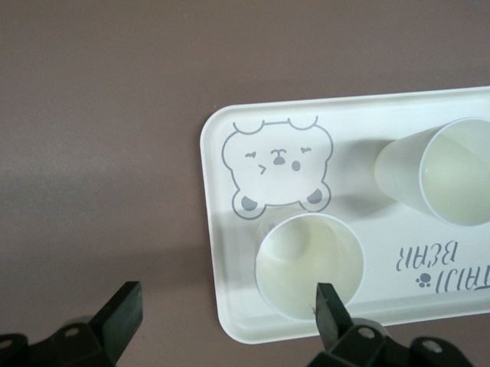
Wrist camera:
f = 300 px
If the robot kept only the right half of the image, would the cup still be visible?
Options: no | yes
yes
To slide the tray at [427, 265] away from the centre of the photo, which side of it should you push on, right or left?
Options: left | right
left
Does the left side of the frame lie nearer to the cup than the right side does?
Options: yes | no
no
